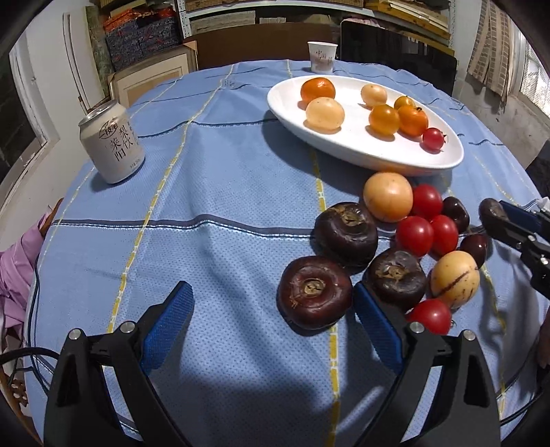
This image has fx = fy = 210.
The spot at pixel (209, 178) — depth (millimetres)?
~182 mm

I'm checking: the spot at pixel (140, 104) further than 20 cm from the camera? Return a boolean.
True

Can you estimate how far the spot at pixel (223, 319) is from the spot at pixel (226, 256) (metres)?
~0.040 m

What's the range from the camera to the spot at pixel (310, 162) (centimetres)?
~19.4 cm

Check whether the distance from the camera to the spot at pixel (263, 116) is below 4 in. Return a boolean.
False

